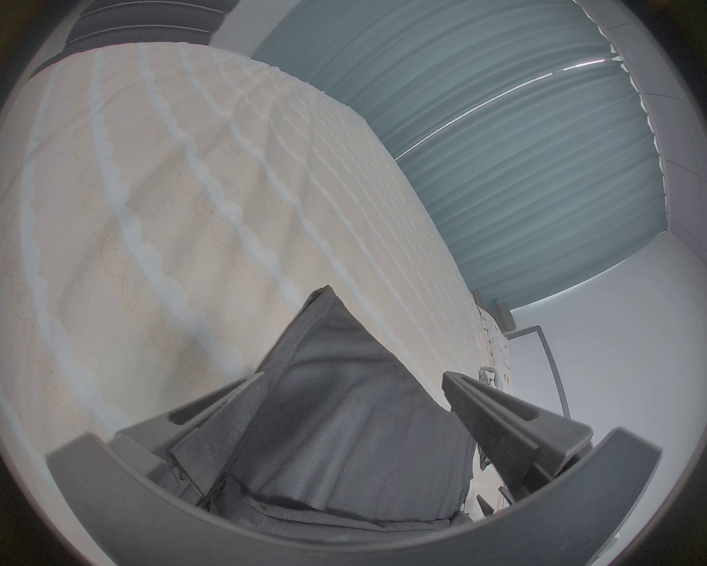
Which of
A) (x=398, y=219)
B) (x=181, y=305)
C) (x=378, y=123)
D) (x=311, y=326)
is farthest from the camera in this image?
(x=378, y=123)

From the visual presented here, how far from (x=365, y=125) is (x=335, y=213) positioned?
3.029 feet

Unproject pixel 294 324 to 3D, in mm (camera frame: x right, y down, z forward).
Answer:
(-48, 34, 152)

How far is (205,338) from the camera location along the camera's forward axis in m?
0.100

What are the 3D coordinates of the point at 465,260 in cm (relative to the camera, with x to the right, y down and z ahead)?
(94.6, -19.0, 145.5)

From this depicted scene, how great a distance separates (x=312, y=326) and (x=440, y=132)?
4.839ft

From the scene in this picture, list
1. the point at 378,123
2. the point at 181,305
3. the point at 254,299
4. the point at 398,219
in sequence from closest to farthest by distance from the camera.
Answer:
the point at 181,305 → the point at 254,299 → the point at 398,219 → the point at 378,123

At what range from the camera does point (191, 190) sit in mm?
118

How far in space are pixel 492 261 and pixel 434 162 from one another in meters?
0.924

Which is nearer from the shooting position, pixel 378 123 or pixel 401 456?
pixel 401 456

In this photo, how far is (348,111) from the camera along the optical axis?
2.259ft

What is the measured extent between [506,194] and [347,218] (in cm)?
145.5

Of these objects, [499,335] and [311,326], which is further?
[499,335]

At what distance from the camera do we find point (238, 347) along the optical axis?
0.376 feet

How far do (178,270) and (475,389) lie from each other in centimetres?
17.9

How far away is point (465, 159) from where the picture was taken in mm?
1044

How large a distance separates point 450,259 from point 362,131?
2.612 ft

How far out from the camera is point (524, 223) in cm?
110.6

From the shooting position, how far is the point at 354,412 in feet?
0.503

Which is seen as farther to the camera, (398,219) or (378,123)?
(378,123)

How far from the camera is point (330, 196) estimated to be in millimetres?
272

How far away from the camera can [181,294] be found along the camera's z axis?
0.316 feet

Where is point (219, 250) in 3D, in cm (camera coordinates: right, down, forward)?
(-10.1, -2.5, 12.6)
